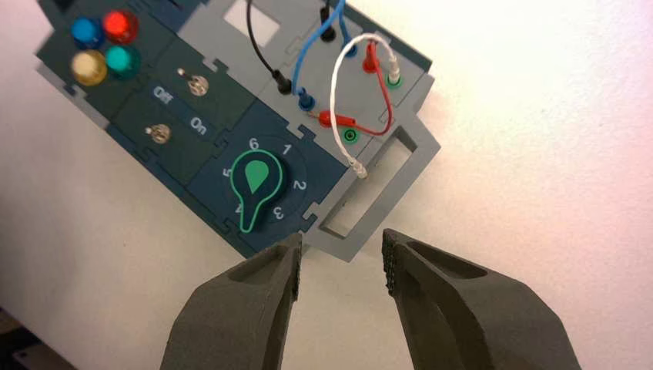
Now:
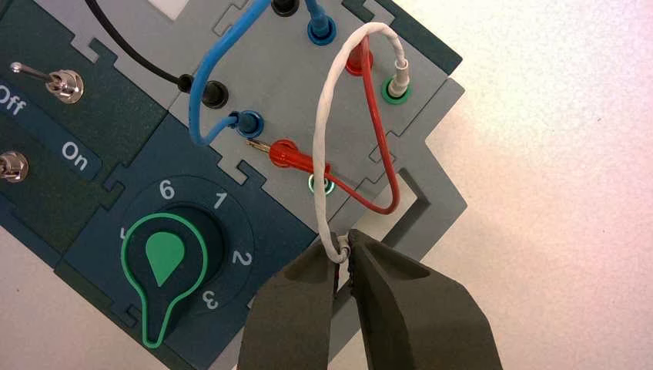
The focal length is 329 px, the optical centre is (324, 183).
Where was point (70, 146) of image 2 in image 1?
[196, 120]
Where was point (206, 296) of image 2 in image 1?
[276, 210]
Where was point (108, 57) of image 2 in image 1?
[223, 68]
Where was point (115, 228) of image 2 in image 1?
[220, 169]
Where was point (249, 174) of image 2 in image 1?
[305, 132]
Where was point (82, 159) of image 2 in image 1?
[202, 128]
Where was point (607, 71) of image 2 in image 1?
[545, 78]
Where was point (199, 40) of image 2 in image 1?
[277, 57]
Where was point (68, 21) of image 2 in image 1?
[201, 49]
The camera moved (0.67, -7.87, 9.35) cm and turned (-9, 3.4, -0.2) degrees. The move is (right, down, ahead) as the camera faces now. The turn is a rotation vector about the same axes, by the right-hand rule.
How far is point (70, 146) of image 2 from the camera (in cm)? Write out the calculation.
In image 1: (196, 120)
Lens distortion: small
Without the rotation = (196, 120) rotated by (9, -3.4, 0.2) degrees = (167, 61)
Shift in x = 167 − 70 = 97 px
Pixels from centre = 167 − 324 = -157 px
Depth = (focal length × move right − pixels from centre × move ahead) / shift = (329 × 0.67 − (-157) × 9.35) / 97 = (220.43 − (-1467.95)) / 97 = 1688.38 / 97 = 17.4 cm
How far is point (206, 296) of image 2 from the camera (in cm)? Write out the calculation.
In image 1: (276, 210)
Lens distortion: small
Without the rotation = (276, 210) rotated by (9, -3.4, 0.2) degrees = (256, 158)
Shift in y = 158 − 296 = -138 px
Pixels from centre = 158 − 183 = -25 px
Depth = (focal length × move down − pixels from centre × move ahead) / shift = (329 × (-7.87) − (-25) × 9.35) / (-138) = (-2589.23 − (-233.75)) / (-138) = -2355.48 / (-138) = 17.1 cm
